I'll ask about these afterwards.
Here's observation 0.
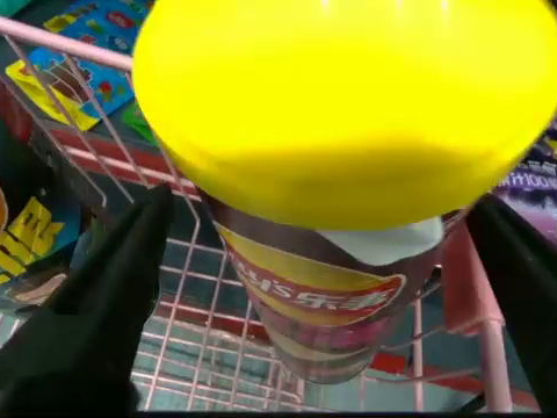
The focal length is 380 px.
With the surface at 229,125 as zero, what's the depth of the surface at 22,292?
101 mm
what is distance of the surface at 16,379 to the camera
66 mm
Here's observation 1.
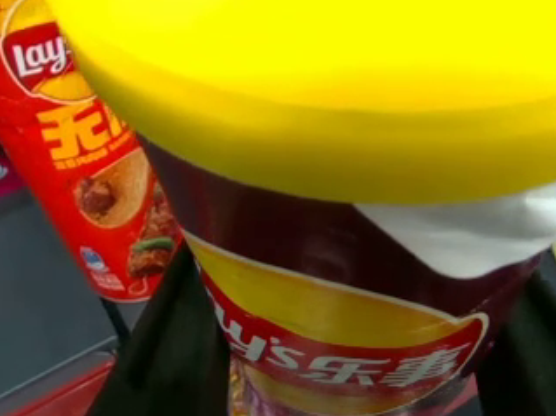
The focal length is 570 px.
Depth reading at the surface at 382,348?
68 mm
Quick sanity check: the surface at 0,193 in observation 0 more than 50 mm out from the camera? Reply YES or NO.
YES
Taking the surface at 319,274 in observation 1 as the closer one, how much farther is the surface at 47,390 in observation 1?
232 mm
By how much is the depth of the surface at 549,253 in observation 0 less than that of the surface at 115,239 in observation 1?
198 mm
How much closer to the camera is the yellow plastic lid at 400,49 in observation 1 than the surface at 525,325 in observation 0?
42 mm
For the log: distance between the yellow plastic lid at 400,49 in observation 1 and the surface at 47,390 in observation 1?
297 mm
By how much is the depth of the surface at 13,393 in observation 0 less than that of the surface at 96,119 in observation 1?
172 mm
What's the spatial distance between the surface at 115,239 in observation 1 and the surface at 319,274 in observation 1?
241 mm
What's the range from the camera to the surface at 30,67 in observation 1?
213 mm
